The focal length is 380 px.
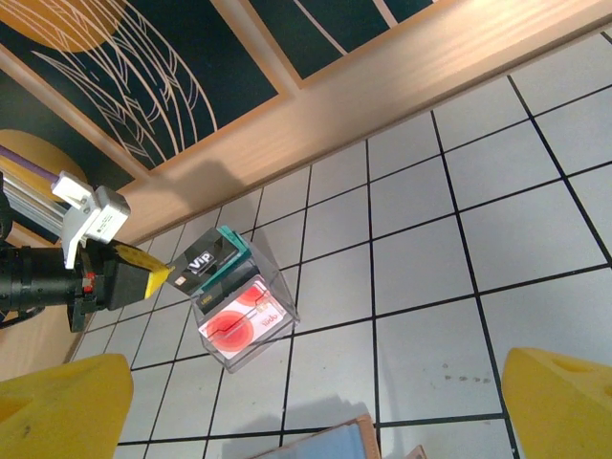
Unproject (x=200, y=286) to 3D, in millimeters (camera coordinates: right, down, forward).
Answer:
(-130, 65, 467)

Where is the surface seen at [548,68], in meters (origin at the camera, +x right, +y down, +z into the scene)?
(0.289, -0.197, 0.445)

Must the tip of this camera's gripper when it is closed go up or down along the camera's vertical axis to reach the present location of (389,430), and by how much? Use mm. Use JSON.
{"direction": "down", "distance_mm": 126}

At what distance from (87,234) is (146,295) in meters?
0.097

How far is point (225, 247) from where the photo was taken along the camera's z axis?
0.454m

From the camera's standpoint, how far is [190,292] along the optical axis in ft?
1.545

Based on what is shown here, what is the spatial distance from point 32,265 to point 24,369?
0.506 m

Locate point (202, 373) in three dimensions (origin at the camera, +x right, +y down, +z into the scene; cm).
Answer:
(-12.9, 17.5, 47.0)

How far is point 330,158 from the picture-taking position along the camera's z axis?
597 millimetres

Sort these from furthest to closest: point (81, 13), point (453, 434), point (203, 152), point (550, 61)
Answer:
1. point (203, 152)
2. point (81, 13)
3. point (550, 61)
4. point (453, 434)

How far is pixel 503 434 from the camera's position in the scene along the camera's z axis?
0.261 metres

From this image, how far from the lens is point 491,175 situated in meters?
0.400

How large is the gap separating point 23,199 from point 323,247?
26.29 inches

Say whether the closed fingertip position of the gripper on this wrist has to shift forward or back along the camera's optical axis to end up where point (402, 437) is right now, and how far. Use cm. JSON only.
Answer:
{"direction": "forward", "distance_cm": 20.4}

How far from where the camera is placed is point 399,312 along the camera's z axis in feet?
1.200

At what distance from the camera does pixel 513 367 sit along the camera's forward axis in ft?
0.286

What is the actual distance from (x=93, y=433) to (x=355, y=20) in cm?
52.9

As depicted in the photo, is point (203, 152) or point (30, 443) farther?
point (203, 152)

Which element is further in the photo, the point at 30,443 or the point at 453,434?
the point at 453,434

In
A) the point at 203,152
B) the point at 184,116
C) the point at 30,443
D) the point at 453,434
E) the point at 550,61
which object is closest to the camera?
the point at 30,443

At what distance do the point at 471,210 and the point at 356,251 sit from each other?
0.134m

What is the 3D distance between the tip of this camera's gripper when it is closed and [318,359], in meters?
0.308

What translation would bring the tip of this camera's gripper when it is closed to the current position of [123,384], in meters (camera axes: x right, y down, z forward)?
(-0.046, 0.002, -0.003)

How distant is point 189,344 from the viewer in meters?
0.518

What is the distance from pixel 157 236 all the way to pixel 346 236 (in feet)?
1.609

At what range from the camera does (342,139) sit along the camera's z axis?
0.614m

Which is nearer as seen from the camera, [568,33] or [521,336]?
[521,336]
